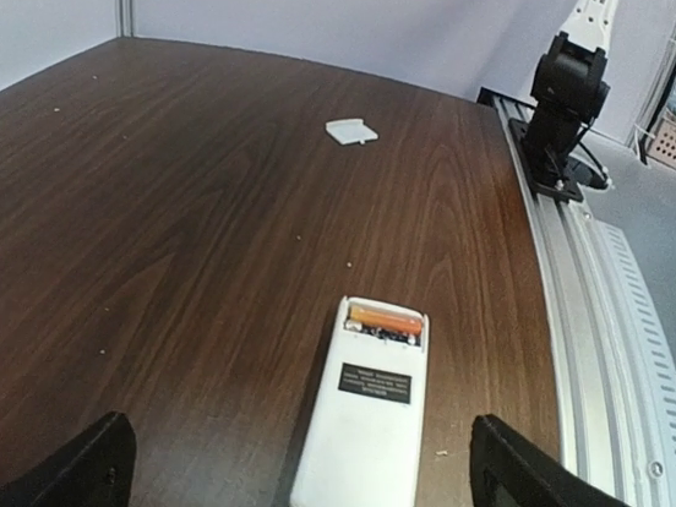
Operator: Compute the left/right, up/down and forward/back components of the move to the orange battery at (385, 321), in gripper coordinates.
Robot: Right: 1.9 in, down: 2.2 in, forward: 4.9 in
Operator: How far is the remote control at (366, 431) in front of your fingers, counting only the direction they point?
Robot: 2.2 in
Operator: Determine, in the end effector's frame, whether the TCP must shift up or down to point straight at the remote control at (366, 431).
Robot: Down
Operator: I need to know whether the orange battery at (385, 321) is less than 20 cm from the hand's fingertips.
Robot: Yes
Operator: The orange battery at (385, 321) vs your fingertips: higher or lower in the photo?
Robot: Higher
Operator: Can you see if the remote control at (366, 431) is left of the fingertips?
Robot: No
